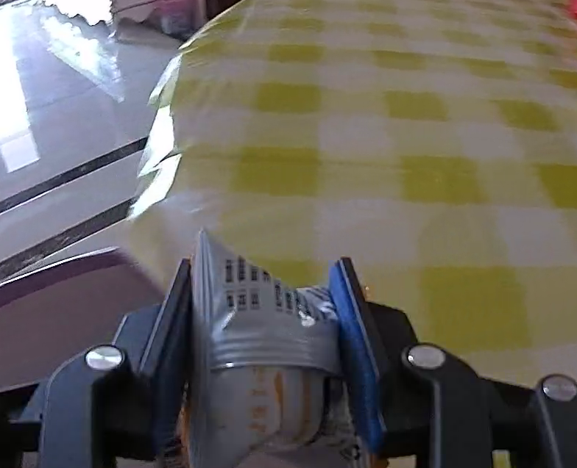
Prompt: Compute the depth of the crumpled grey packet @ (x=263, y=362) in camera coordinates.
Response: 9.3 centimeters

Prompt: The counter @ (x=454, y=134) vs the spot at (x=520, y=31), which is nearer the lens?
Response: The counter @ (x=454, y=134)

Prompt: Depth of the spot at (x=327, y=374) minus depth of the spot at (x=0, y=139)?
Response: -170.7 centimeters

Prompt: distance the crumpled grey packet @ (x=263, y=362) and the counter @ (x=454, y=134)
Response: 31.4 centimeters

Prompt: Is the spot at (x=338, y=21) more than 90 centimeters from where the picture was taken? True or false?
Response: False

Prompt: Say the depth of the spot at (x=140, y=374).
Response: 8.1 centimeters

